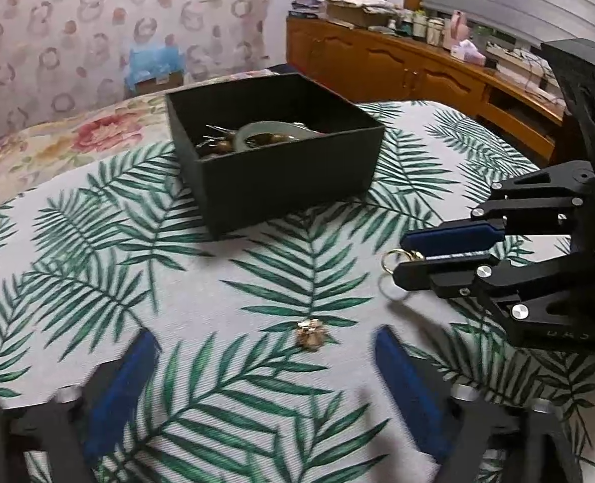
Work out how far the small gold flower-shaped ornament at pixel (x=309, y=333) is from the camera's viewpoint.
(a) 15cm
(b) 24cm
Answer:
(a)
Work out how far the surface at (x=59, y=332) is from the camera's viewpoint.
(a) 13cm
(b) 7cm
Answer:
(a)
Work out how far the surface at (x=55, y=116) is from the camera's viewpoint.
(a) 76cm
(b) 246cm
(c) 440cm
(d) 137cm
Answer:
(d)
